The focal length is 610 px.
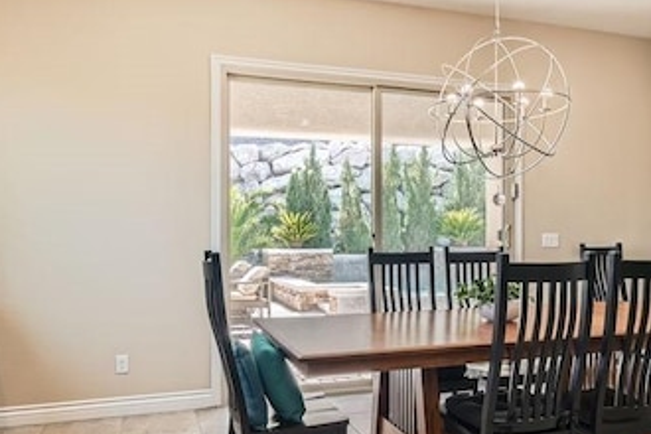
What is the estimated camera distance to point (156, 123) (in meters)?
4.09

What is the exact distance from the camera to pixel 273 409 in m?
2.37

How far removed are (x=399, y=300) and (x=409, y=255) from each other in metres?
0.27

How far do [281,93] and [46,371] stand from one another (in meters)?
2.41

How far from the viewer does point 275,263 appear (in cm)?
440

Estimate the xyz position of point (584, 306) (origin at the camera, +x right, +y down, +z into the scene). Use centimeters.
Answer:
(98, 34, 222)

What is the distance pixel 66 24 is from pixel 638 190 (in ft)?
15.3

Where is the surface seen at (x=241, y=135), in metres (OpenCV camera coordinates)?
(-0.58, -0.57, 4.39)

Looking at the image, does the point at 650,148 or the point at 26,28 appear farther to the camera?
the point at 650,148

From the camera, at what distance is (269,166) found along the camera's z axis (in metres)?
4.43

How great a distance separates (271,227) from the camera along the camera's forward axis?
4.41m

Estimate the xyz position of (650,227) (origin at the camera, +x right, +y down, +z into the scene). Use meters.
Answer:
(2.93, 0.10, 5.26)

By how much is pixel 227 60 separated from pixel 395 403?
8.52 ft

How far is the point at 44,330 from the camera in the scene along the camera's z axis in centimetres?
385

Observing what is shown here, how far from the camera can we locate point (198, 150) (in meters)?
4.17

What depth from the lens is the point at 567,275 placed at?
85.3 inches

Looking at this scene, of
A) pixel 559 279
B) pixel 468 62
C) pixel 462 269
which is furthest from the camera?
pixel 468 62

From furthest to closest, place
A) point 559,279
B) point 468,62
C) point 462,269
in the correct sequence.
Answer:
point 468,62
point 462,269
point 559,279

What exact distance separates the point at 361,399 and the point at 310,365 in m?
2.36

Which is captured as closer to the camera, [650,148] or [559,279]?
[559,279]

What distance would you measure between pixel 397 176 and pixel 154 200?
71.0 inches

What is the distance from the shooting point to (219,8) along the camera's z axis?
14.0 ft

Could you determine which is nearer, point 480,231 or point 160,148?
point 160,148
